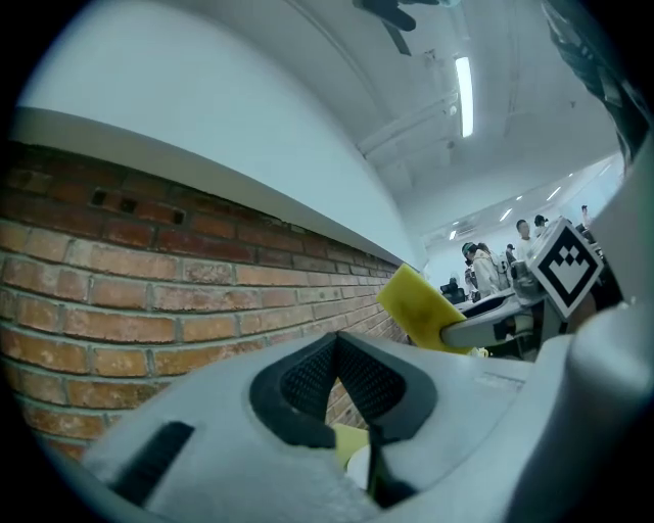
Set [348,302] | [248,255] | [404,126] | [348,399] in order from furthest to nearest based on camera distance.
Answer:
[404,126] > [348,302] > [348,399] > [248,255]

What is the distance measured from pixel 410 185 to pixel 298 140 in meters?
2.984

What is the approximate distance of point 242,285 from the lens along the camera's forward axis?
33.8 cm

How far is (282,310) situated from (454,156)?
3850mm

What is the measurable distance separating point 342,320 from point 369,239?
1.281 feet

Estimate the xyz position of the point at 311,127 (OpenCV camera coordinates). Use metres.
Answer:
(-0.099, -0.688, 0.651)

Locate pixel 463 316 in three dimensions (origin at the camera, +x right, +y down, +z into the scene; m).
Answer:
(0.168, 0.071, 0.153)

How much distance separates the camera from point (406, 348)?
0.079m

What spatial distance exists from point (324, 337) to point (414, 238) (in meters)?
3.107

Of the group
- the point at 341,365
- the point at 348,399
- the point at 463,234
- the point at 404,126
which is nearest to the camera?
the point at 341,365

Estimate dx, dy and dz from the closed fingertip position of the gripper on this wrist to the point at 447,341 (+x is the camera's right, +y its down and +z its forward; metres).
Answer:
(0.133, 0.046, 0.037)

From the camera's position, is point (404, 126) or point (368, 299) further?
point (404, 126)

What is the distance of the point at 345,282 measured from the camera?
708mm

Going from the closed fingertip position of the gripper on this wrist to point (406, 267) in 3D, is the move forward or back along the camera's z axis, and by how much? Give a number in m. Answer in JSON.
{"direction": "forward", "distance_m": 0.098}

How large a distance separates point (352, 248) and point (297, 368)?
2.691 feet

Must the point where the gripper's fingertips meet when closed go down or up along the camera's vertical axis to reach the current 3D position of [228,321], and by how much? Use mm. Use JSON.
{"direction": "down", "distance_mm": 79}

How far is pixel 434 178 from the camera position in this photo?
2.498 meters

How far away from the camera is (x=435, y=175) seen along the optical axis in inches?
97.62

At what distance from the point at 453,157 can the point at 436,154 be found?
519mm

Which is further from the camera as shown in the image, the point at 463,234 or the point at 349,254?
the point at 463,234

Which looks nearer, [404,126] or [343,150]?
[343,150]

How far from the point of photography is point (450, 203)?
235.1 centimetres

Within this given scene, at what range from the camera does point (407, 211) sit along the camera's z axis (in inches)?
111.23

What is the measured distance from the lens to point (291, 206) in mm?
396

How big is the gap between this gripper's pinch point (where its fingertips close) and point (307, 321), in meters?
0.380

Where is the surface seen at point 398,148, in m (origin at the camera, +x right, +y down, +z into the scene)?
(1.006, -1.658, 1.898)

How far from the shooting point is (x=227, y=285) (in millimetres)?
308
